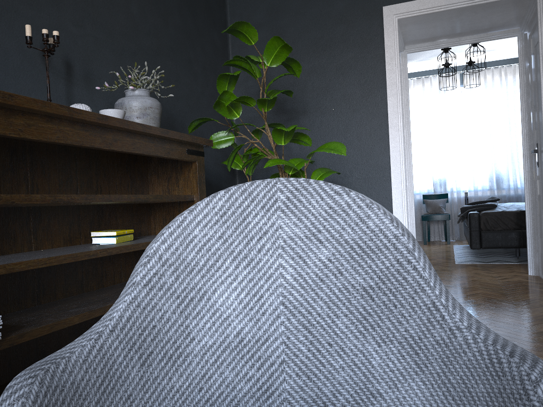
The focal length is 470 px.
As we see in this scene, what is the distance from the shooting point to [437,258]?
570 cm

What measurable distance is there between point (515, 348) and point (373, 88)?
3.46m

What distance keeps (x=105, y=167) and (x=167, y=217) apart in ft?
1.64

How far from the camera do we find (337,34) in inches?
153

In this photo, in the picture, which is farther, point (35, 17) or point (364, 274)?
point (35, 17)

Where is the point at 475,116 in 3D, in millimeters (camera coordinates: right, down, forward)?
(3345, -1542, 7695)

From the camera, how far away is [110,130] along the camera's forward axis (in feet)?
6.66

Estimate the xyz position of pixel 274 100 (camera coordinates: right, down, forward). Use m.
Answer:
(0.02, -0.68, 2.92)

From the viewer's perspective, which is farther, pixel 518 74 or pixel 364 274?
pixel 518 74

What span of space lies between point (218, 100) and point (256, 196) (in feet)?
6.67

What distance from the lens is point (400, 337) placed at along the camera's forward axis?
707 millimetres

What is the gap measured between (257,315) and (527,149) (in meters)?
4.20

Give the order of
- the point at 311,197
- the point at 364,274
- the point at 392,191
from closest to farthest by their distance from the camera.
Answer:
the point at 364,274
the point at 311,197
the point at 392,191

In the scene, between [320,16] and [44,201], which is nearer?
[44,201]

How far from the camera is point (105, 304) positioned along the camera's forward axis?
2024 millimetres

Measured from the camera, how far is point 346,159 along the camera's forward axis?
3.88m

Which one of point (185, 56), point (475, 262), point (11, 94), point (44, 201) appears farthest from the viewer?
point (475, 262)

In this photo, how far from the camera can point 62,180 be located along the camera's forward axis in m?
2.26

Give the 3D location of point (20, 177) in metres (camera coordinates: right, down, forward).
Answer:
(-1.09, -0.14, 2.04)

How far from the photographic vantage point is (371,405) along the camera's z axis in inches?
29.2

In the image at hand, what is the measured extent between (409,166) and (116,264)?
10.0 feet

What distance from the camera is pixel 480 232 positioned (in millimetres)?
5142

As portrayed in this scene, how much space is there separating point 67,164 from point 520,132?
721 cm
